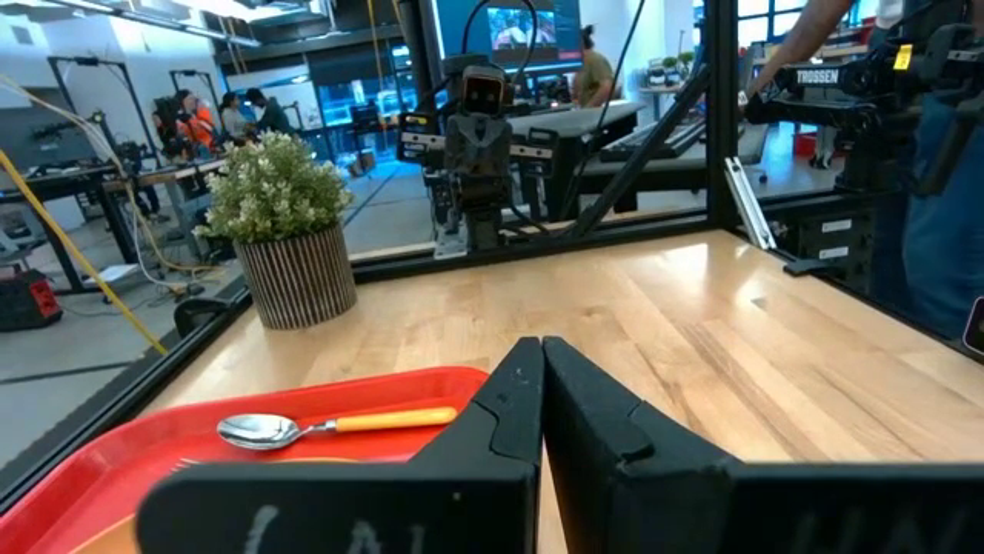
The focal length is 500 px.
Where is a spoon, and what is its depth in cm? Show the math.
Location: (254, 431)
Edge pixels: (219, 433), (412, 427)
Size in the image = √((412 − 219)² + (433 − 427)²) = 193 px
Physical size ≈ 15.5 cm
Distance from the camera = focal length × physical size / size in the image = 500 × 15.5 / 193 = 40.2 cm
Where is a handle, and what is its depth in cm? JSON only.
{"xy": [397, 420], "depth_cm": 40.2}
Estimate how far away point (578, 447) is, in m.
0.08
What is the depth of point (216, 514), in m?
0.04
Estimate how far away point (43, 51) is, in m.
4.22
